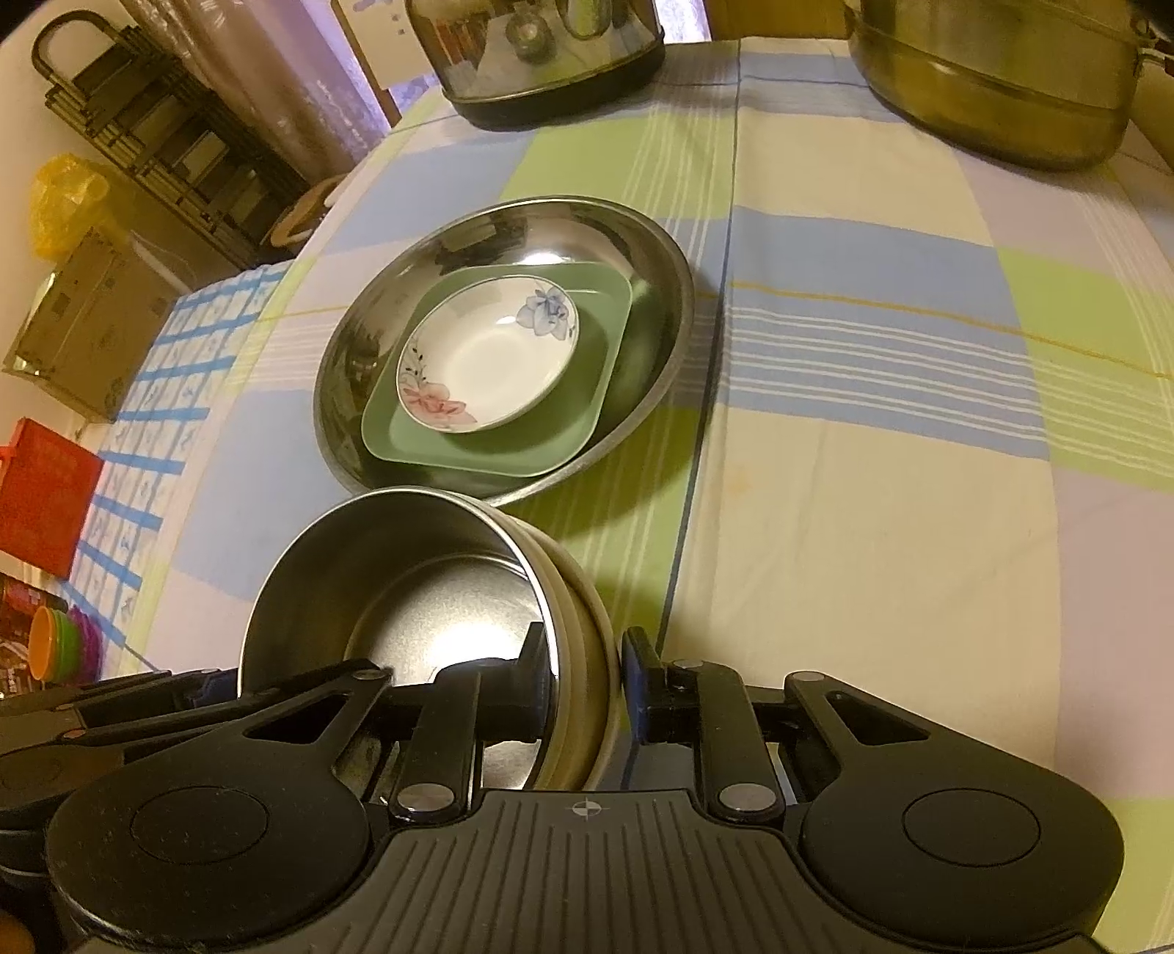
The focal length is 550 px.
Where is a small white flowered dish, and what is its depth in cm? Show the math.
Pixel: (495, 346)
Endpoints: (408, 413), (566, 294)
Size in pixels = sqrt((566 - 408)^2 + (413 - 294)^2) = 198 px
Real size: about 10.4 cm
Depth = focal length * real size / size in pixels = 550 * 10.4 / 198 = 28.9 cm
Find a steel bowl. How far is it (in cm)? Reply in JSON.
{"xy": [560, 227], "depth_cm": 29.3}
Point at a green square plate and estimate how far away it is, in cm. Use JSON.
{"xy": [552, 432], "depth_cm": 26.1}
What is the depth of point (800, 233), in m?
0.28
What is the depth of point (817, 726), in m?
0.07
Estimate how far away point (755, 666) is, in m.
0.20
